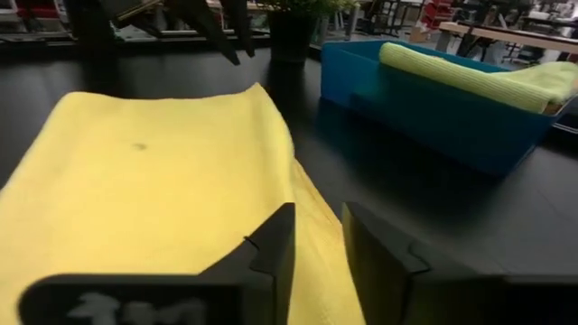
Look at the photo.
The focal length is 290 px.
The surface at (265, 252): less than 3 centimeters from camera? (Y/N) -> N
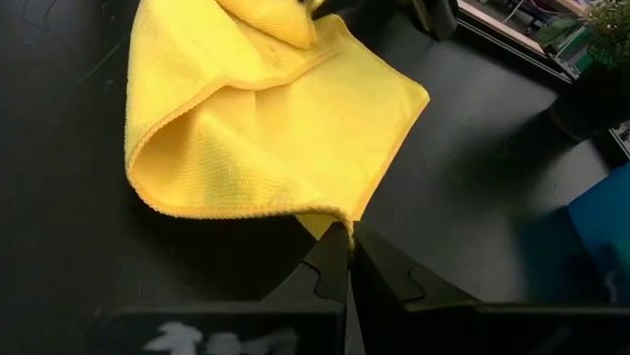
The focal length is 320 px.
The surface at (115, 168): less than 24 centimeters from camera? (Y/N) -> Y
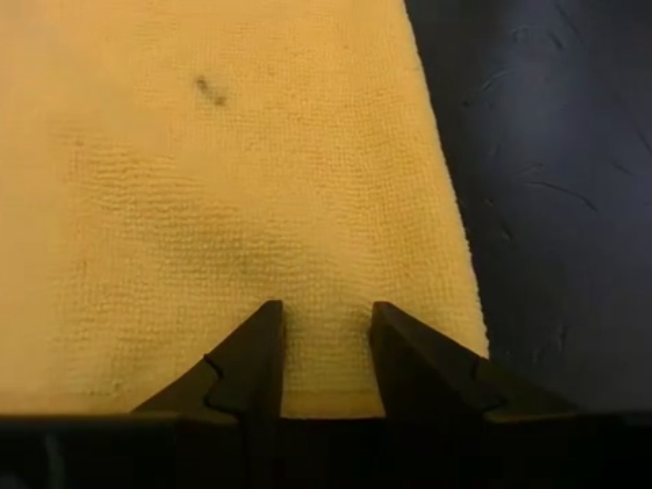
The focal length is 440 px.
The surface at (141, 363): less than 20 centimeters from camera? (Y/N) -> Y
